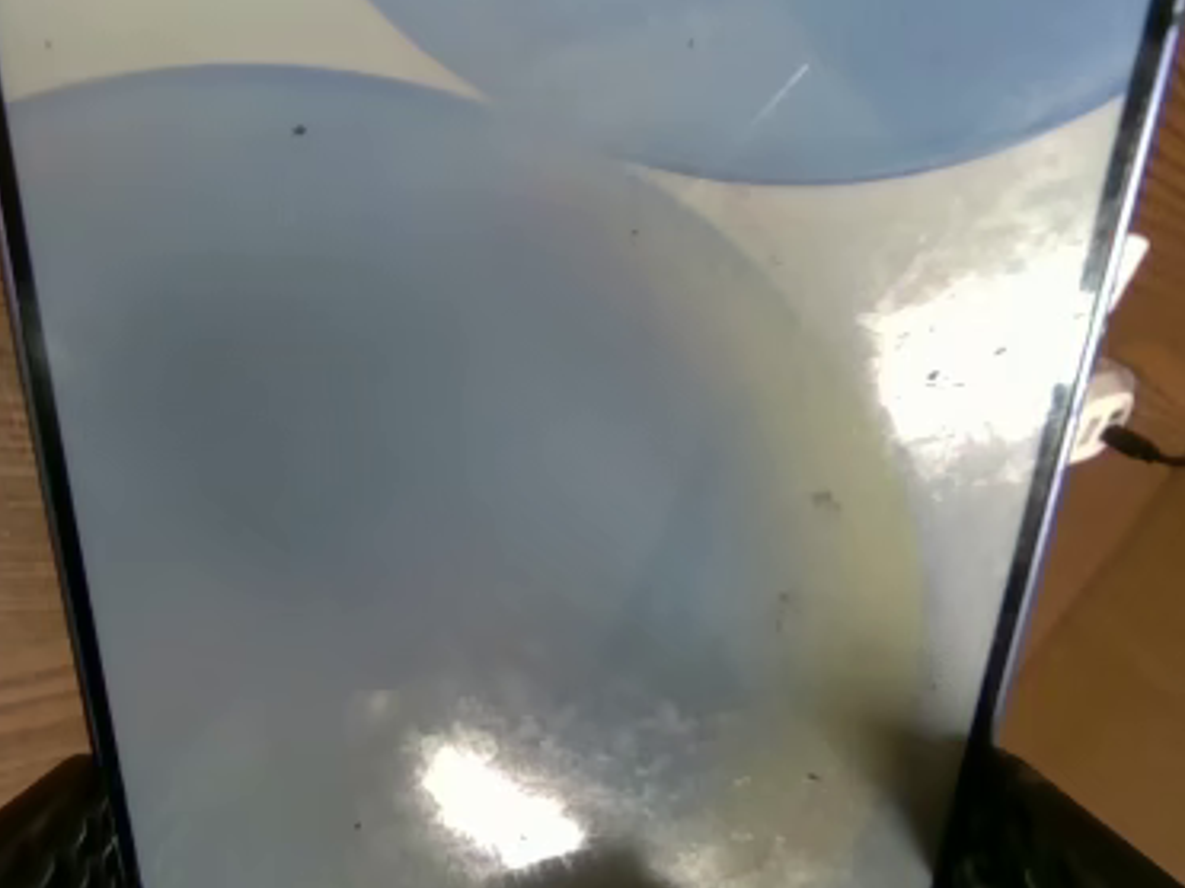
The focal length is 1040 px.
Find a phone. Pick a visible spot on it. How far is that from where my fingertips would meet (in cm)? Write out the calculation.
Where the fingertips would meet: at (487, 818), depth ~ 9.5 cm
Phone: at (563, 193), depth ~ 7.0 cm
Forward = object depth - fingertip depth = 7.0 - 9.5 = -2.5 cm
Right of the fingertips ~ 0.5 cm
Down from the fingertips ~ -5.1 cm
Straight-line distance = sqrt(forward**2 + right**2 + down**2) = sqrt((-2.5)**2 + 0.5**2 + (-5.1)**2) = 5.7 cm
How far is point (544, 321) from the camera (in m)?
0.073
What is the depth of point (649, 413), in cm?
7.6
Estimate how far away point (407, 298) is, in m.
0.072
